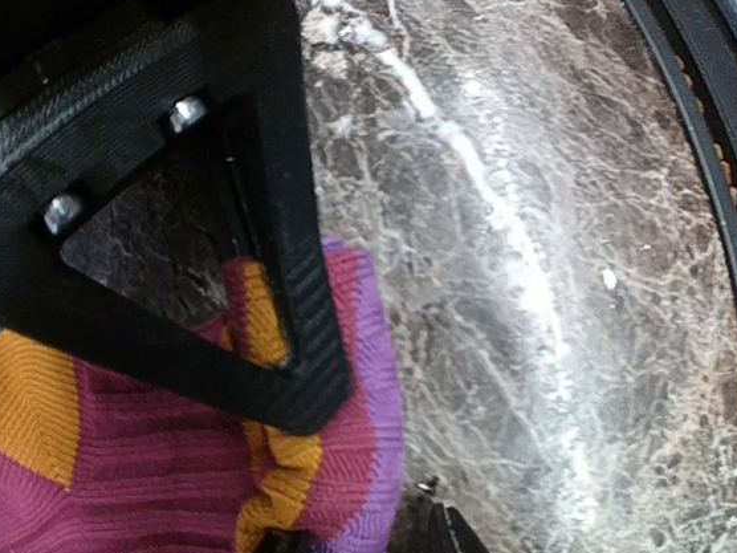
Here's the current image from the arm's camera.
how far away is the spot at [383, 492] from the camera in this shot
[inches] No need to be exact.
3 in
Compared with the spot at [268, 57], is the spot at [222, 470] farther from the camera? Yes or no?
Yes
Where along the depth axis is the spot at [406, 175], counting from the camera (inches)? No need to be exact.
4 in
